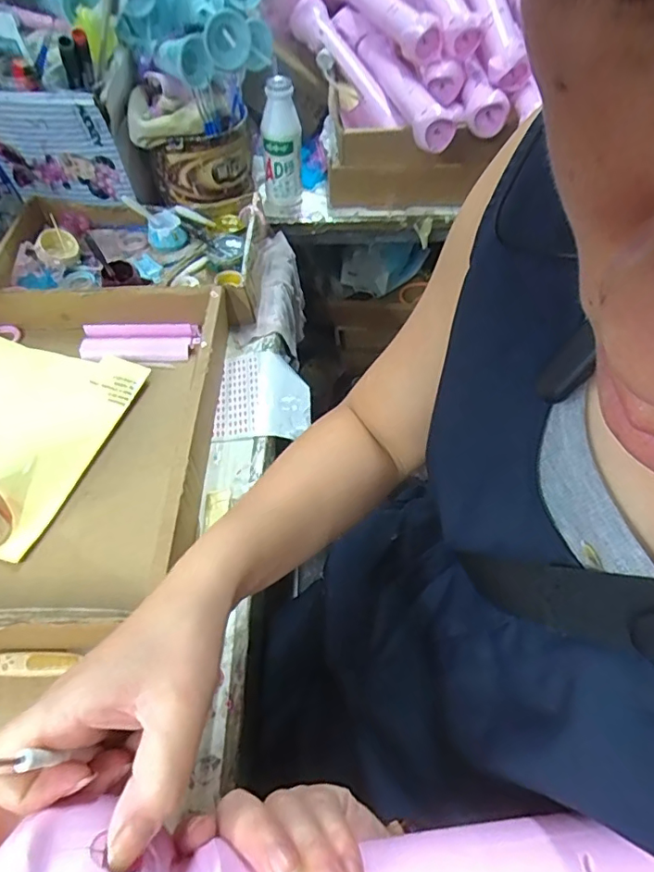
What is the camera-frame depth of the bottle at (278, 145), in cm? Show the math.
Edge pixels: (280, 75), (282, 216)
Actual span parallel to the image plane ≈ 18.1 cm
Span in pixels = √((282 - 280)² + (216 - 75)²) = 141 px
Focal length ≈ 520 px
Distance from the camera = focal length × actual span / span in pixels = 520 × 18.1 / 141 = 66.8 cm
